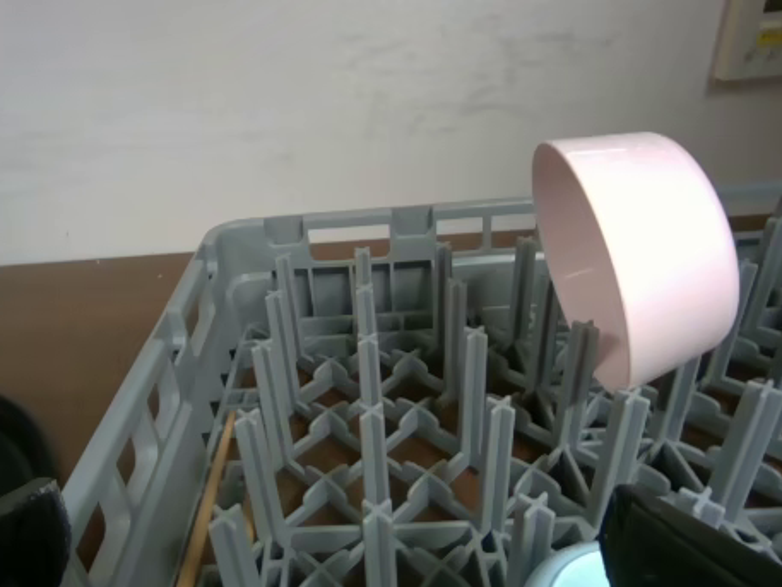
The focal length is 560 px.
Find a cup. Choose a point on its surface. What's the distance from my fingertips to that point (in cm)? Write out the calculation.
Where the fingertips would meet: pixel (325, 510), depth ≈ 9.5 cm
Cup: pixel (637, 242), depth ≈ 20.6 cm
Forward = object depth − fingertip depth = 20.6 − 9.5 = 11.1 cm
Right of the fingertips ≈ 11.6 cm
Down from the fingertips ≈ -5.9 cm
Straight-line distance = √(forward² + right² + down²) = √(11.1² + 11.6² + (-5.9)²) = 17.1 cm
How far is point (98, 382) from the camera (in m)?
0.441
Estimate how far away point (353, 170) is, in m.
0.600
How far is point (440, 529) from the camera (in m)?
0.270
